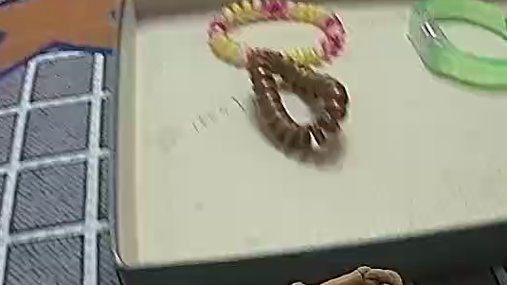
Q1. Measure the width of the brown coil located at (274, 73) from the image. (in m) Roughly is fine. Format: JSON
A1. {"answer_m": 0.04}

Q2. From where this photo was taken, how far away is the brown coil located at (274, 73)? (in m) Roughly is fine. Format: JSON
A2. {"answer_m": 0.28}

